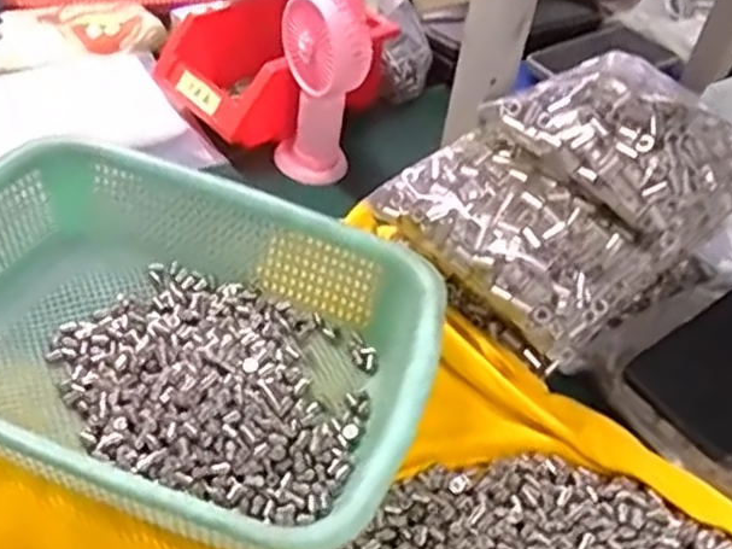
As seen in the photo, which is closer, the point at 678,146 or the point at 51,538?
the point at 51,538

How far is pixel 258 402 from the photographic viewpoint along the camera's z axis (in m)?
0.438

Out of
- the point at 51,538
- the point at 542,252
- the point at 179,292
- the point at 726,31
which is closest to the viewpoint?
the point at 51,538

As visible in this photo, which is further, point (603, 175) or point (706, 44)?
point (706, 44)

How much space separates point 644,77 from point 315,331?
0.882 ft

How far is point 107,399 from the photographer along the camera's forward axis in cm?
43.3

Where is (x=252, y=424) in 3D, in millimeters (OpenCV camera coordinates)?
(-63, 84, 427)

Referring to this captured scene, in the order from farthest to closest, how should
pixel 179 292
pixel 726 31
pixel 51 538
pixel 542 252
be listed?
pixel 726 31, pixel 179 292, pixel 542 252, pixel 51 538

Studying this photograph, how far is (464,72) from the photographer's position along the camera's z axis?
1.728 feet

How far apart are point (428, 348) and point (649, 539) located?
0.501 feet

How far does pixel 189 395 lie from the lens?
42.6 centimetres

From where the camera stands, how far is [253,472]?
412 mm

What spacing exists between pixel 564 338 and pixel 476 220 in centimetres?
8.7

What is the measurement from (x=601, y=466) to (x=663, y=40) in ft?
1.698

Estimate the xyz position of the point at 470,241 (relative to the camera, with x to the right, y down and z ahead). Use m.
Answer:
(0.063, -0.020, 0.471)

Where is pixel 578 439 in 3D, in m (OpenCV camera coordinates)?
(0.127, 0.099, 0.468)

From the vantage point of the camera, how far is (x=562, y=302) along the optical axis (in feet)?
1.442

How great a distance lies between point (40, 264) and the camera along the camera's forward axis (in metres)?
0.518

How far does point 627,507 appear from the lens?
1.414ft

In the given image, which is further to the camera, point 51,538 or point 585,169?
point 585,169

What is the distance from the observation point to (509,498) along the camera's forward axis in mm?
437

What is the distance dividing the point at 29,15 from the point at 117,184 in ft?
1.176
